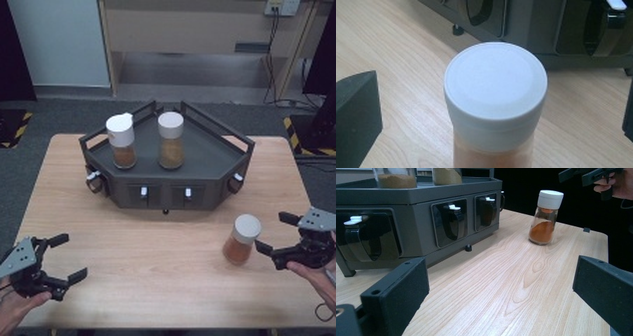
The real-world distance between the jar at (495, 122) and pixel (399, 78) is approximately 9.9 inches.
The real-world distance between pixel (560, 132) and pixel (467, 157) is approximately 5.9 inches.
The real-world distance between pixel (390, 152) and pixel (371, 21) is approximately 10.2 inches.
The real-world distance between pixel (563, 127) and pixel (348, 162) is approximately 10.6 inches.
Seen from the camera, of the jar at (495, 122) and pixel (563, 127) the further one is pixel (563, 127).
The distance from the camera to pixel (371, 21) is 17.6 inches.
